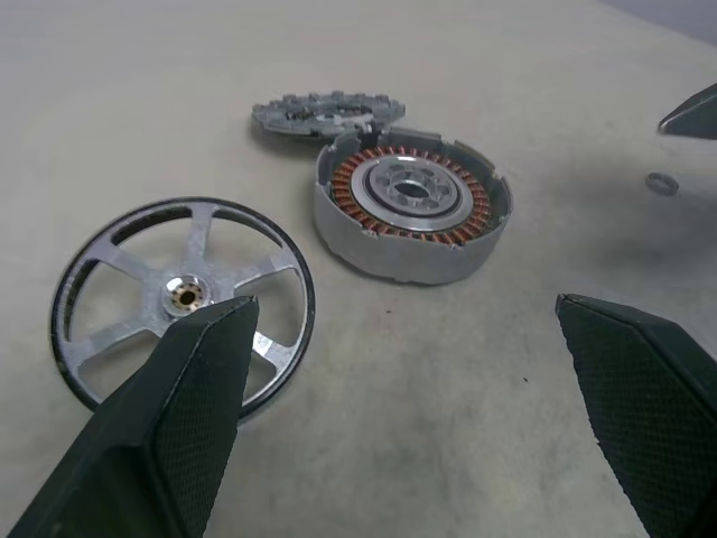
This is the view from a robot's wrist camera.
From this vantage point, how far off is pixel (217, 324)? Report lengths in centimeters.
Answer: around 7.8cm
Estimate the camera's range to the rotor seen at (185, 296). Report lengths in centimeters.
Answer: around 11.9cm
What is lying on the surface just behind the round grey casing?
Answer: A flat grey plate with a notched edge
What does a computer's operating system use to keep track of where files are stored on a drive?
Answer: A file system
Can you tell how far pixel (604, 331) is from the camera? Report lengths in centimeters.
Answer: around 8.2cm
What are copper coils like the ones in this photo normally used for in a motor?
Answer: Making a magnetic field
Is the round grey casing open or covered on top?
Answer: Open on top
